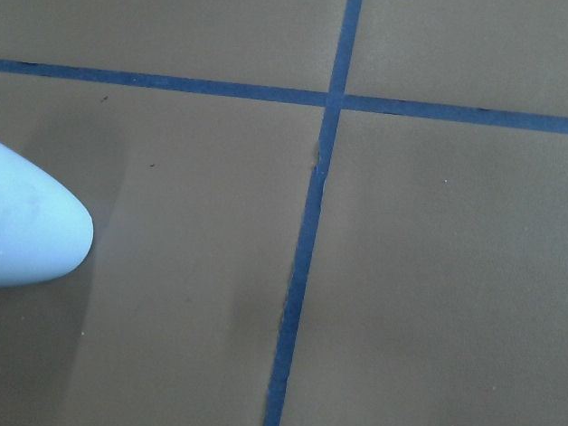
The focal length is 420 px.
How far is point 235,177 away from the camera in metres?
0.265

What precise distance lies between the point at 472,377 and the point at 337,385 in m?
0.070

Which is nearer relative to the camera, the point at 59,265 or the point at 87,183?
the point at 59,265

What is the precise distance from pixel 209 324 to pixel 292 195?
0.091 m

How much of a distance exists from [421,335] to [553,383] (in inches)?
2.68

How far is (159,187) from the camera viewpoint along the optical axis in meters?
0.271

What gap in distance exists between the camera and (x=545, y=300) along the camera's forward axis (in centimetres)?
22.2

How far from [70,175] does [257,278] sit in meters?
0.148

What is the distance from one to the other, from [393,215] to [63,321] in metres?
0.212

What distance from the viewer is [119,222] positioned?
0.270 meters

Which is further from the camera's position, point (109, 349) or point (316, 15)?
point (316, 15)

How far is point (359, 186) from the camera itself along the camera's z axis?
25.2 centimetres

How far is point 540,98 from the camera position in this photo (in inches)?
9.77

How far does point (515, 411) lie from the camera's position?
21.2cm

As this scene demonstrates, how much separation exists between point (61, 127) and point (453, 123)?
10.32 inches

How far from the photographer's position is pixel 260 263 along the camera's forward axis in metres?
0.250

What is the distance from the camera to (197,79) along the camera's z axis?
28.6 cm

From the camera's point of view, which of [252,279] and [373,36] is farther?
[373,36]

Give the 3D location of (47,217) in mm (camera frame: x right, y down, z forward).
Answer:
(-121, 2, 215)

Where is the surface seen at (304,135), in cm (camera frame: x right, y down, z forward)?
(1.3, -4.9, 26.5)

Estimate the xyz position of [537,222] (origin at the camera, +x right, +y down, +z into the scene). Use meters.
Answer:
(0.141, 0.005, 0.232)
